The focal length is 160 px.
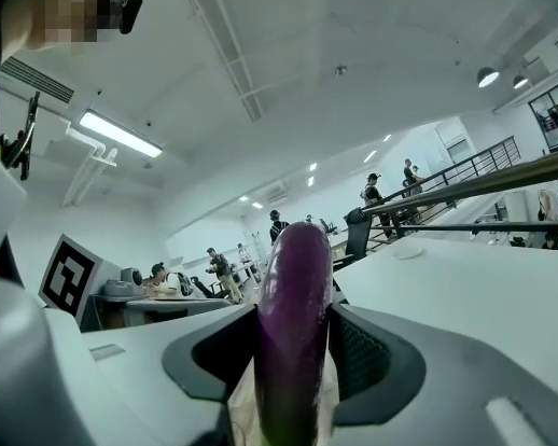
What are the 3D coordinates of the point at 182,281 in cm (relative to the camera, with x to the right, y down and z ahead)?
(-173.8, 102.8, 263.4)

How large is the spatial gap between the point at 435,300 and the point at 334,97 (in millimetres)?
3610

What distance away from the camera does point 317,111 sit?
2748mm

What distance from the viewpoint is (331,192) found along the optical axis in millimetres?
5536

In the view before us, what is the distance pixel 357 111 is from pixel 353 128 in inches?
15.25

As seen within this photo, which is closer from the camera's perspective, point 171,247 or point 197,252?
point 171,247

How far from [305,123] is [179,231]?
11.054 feet

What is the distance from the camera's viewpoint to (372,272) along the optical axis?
77.4cm

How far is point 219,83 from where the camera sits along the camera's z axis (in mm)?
1896

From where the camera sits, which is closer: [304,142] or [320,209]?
[304,142]

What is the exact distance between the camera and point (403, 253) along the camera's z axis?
74.3 cm

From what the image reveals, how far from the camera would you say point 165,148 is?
2523 mm

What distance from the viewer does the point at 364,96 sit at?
254.9 centimetres

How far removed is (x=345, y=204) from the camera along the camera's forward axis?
18.117 feet

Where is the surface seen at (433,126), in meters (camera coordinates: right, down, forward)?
(5.021, -3.303, 3.583)

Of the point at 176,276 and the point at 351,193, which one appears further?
the point at 351,193

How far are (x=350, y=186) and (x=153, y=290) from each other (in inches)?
240.83
